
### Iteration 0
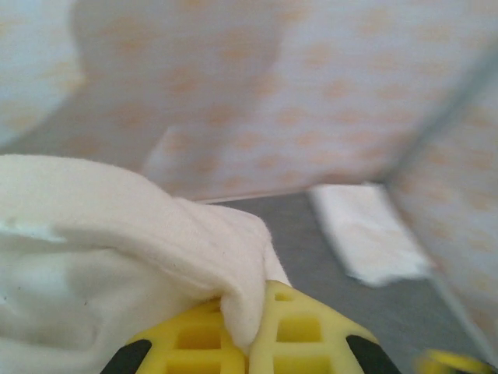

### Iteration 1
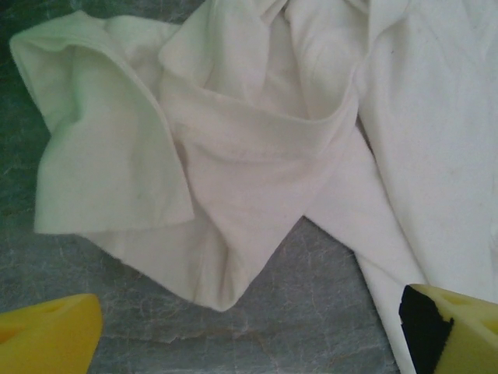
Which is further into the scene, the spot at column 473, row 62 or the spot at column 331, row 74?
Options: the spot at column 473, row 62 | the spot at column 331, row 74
the spot at column 473, row 62
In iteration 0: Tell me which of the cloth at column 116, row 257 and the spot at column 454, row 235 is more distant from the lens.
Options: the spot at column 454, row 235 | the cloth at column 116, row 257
the spot at column 454, row 235
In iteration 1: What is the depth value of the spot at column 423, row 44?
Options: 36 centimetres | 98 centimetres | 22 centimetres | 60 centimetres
22 centimetres
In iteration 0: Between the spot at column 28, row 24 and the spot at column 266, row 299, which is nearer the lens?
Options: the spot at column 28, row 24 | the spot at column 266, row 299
the spot at column 266, row 299
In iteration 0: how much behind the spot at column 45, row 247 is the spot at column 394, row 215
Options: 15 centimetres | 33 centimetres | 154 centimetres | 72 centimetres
72 centimetres
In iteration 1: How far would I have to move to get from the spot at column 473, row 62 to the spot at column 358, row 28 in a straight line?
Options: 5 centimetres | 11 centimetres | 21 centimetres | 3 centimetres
11 centimetres
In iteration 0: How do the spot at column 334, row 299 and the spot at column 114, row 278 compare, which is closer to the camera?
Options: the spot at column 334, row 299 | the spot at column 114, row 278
the spot at column 114, row 278
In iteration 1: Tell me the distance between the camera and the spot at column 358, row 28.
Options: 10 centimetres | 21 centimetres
21 centimetres
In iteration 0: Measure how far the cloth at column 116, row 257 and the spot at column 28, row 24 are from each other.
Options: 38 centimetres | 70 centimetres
38 centimetres
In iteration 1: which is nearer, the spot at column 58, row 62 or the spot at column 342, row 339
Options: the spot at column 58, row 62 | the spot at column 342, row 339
the spot at column 58, row 62
